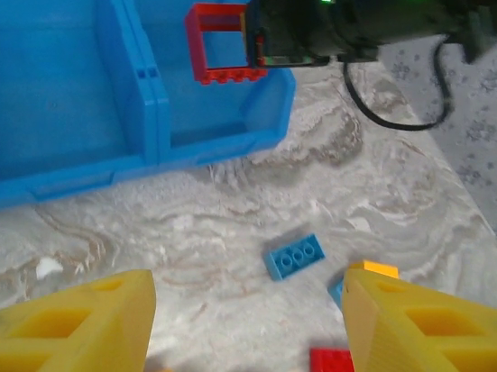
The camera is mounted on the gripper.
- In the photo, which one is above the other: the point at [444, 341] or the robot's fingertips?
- The robot's fingertips.
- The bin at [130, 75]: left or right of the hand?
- Left.
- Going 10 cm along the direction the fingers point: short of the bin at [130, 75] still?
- Yes.
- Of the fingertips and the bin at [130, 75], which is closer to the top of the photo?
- The bin at [130, 75].
